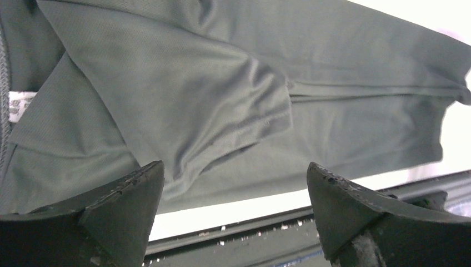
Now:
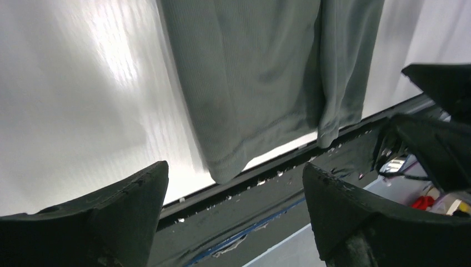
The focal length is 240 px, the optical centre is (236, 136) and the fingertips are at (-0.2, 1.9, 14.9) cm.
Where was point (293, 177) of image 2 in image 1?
[310, 229]
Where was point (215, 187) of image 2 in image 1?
[250, 222]
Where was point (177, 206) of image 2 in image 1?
[219, 233]
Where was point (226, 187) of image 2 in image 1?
[257, 226]
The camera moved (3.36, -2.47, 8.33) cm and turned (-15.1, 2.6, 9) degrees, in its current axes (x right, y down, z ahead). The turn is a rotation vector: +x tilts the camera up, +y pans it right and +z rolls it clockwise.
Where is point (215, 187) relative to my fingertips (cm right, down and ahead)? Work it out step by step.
In image 1: (250, 222)
Lens distortion: small
With the camera's turn undone = (250, 222) rotated by (15.1, -2.6, -9) degrees = (246, 153)
Parallax in y = 153 − 187 = -34 px
Pixels from centre = 153 − 136 = 17 px
Depth = (focal length × move down − pixels from centre × move ahead) ÷ parallax = (240 × (-2.47) − 17 × 8.33) ÷ (-34) = (-592.8 − 141.61) ÷ (-34) = -734.41 ÷ (-34) = 21.6 cm
Right of the camera = (x − centre x) × depth ÷ focal length = (215 − 236) × 21.6 ÷ 240 = -1.9 cm
Down from the camera = (y − centre y) × depth ÷ focal length = (187 − 136) × 21.6 ÷ 240 = 4.6 cm
From the fingertips = (right, down, depth) − fingertips = (-1.9, 4.6, 21.6) − (-0.2, 1.9, 14.9) = (-1.7, 2.7, 6.7) cm
Between the fingers? no
